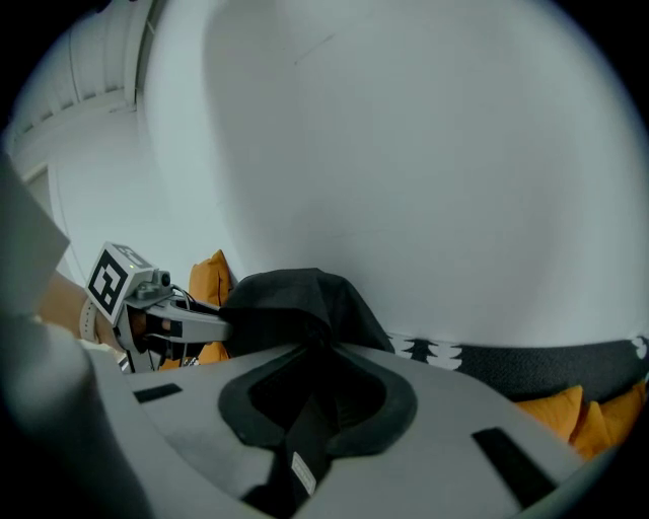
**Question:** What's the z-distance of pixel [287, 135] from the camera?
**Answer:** approximately 6.0 inches

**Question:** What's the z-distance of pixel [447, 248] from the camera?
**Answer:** approximately 5.1 inches

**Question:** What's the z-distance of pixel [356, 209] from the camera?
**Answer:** approximately 6.4 inches

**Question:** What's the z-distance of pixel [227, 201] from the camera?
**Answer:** approximately 11.3 inches

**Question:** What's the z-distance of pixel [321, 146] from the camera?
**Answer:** approximately 5.6 inches

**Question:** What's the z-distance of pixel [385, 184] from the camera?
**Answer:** approximately 5.2 inches

